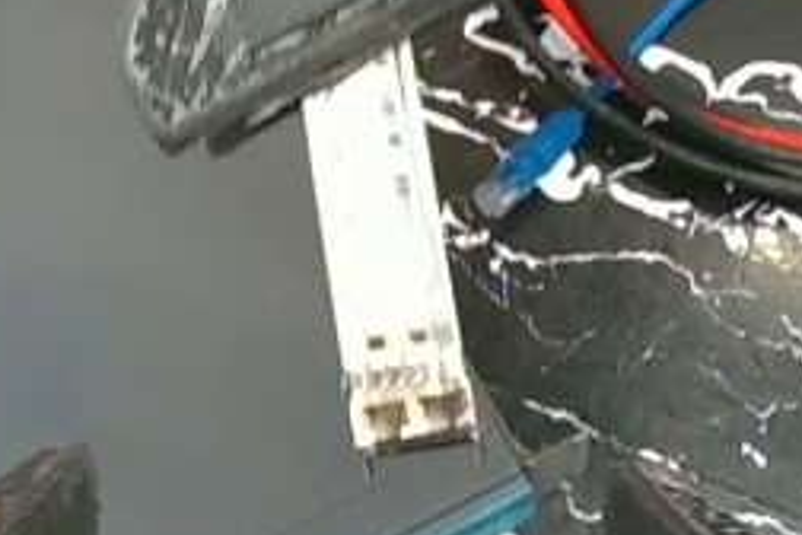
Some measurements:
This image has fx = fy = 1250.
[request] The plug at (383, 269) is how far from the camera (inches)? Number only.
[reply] 5.4
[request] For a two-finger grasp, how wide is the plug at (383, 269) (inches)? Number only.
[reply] 0.5
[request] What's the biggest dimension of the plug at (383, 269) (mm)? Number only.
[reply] 42
